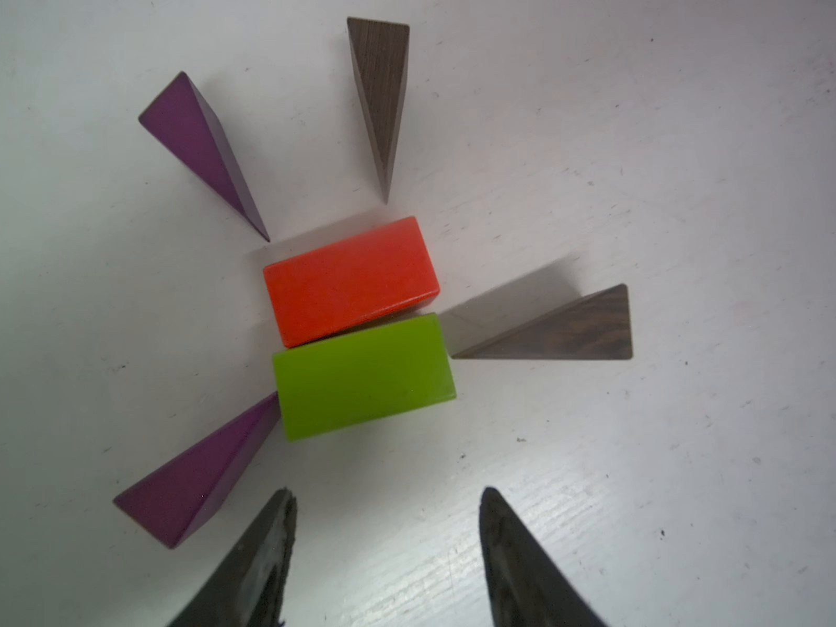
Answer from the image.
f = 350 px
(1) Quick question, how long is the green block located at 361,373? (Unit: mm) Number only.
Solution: 60
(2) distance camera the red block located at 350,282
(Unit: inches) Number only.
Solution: 5.0
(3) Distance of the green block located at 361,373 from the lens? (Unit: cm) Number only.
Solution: 12.2
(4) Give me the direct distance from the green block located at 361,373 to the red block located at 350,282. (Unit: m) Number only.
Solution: 0.031
